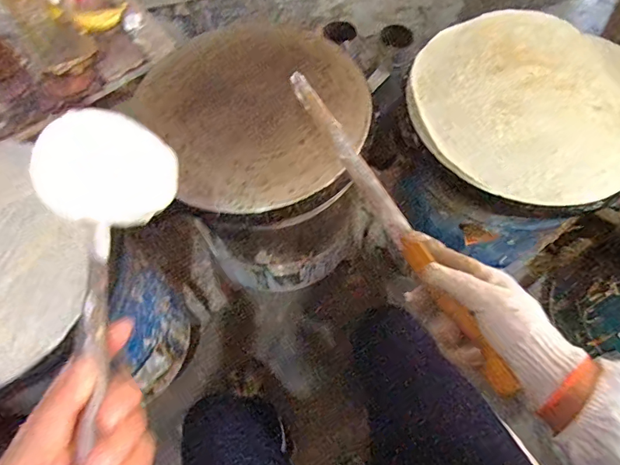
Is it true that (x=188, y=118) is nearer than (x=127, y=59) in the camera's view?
Yes

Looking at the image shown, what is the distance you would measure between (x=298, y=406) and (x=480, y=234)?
27.02 inches

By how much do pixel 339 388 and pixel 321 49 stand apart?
846mm

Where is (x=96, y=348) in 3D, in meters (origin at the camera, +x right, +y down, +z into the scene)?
(-0.133, 0.072, 0.274)

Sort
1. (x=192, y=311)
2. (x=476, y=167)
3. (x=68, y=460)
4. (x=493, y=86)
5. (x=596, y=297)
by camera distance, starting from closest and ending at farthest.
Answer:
(x=68, y=460) → (x=476, y=167) → (x=493, y=86) → (x=596, y=297) → (x=192, y=311)

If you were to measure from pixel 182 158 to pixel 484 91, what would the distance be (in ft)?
1.650

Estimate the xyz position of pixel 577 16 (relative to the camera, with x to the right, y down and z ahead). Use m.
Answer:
(0.848, -0.685, 1.390)

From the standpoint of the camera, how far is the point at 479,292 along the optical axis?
1.210 feet

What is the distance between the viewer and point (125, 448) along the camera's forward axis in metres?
0.230

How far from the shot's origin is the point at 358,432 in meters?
1.142

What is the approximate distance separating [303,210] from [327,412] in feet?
2.382

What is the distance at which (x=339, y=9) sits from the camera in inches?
51.60

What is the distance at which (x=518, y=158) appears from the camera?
0.670m

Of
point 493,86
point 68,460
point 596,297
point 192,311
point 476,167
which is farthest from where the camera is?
point 192,311

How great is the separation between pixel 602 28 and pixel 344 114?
1.228 metres

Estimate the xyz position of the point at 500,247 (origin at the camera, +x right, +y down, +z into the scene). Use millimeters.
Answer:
(350, 27, 806)

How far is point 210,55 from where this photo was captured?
31.03 inches

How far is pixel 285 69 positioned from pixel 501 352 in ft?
1.902

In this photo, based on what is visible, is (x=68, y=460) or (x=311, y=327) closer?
(x=68, y=460)

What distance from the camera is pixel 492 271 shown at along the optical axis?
40.0 cm

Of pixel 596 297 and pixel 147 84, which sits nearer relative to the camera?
pixel 147 84

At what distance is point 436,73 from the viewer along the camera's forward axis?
0.738m

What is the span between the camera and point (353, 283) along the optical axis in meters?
1.290
